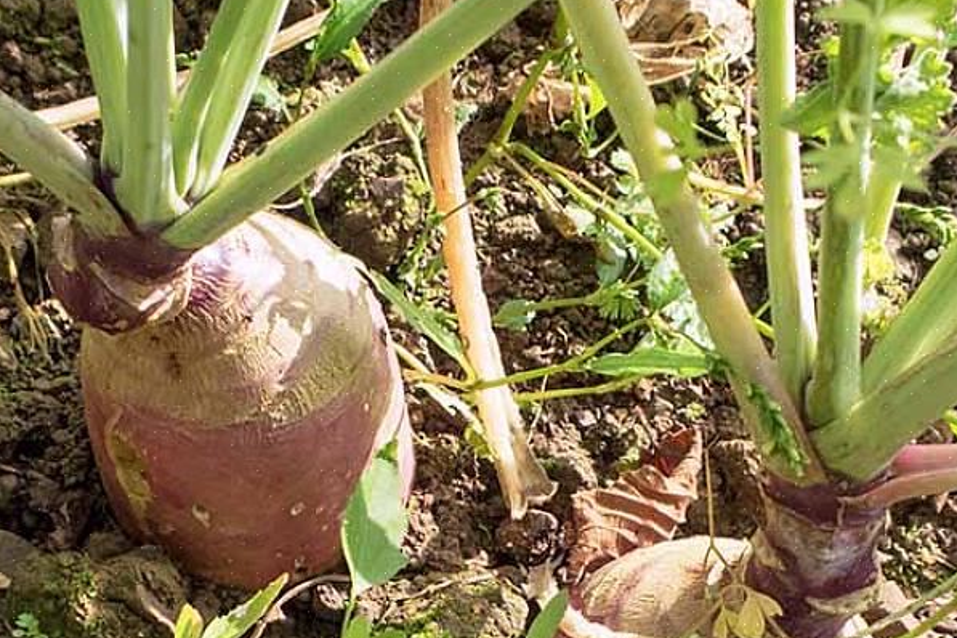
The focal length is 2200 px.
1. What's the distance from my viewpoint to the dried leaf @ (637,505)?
Approximately 79.1 centimeters
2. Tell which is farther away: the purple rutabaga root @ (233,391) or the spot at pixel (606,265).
The spot at pixel (606,265)
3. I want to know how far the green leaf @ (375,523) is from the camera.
Approximately 65.7 centimeters
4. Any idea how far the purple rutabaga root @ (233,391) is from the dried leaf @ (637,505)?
Approximately 17.0 centimeters
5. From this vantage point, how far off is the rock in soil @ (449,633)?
Approximately 74.1 centimeters
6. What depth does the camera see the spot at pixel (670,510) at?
Approximately 79.1 centimeters
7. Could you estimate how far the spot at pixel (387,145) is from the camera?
Approximately 85.2 centimeters
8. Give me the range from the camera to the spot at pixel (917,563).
Approximately 81.4 centimeters
